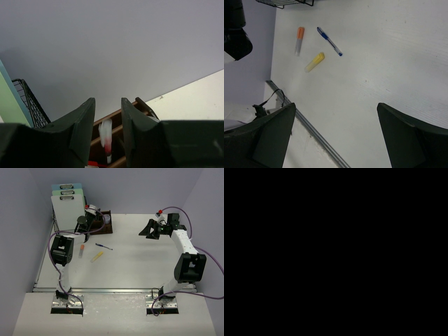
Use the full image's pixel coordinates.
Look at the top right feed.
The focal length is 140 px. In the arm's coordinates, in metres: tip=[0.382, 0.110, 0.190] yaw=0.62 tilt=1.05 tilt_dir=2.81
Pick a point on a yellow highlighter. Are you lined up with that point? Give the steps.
Yellow highlighter: pixel (315, 62)
Going straight down, the gripper lands at: (403, 91)
Offset right in the image ≈ -0.296 m
Offset up in the image ≈ 0.083 m
Image right, in the arm's axes = (cos(yaw), sin(yaw)) = (cos(0.62), sin(0.62)) = (0.814, 0.581)
Image up, in the arm's axes = (-sin(yaw), cos(yaw)) = (-0.581, 0.814)
Move = offset right * image right + offset up * image up = -0.296 * (0.814, 0.581) + 0.083 * (-0.581, 0.814) = (-0.289, -0.104) m
New position = tip + move = (0.382, 0.110) + (-0.289, -0.104) = (0.093, 0.006) m
Length of the move = sqrt((-0.289)^2 + (-0.104)^2) = 0.307 m
Lined up (within 0.02 m)? 0.307 >= 0.02, so no
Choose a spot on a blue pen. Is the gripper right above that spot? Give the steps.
Blue pen: pixel (329, 41)
Going straight down, the gripper lands at: (403, 91)
Offset right in the image ≈ -0.229 m
Offset up in the image ≈ 0.144 m
Image right, in the arm's axes = (cos(yaw), sin(yaw)) = (cos(0.62), sin(0.62)) = (0.814, 0.581)
Image up, in the arm's axes = (-sin(yaw), cos(yaw)) = (-0.581, 0.814)
Move = offset right * image right + offset up * image up = -0.229 * (0.814, 0.581) + 0.144 * (-0.581, 0.814) = (-0.270, -0.016) m
New position = tip + move = (0.382, 0.110) + (-0.270, -0.016) = (0.112, 0.094) m
Length of the move = sqrt((-0.270)^2 + (-0.016)^2) = 0.270 m
Lined up (within 0.02 m)? 0.270 >= 0.02, so no
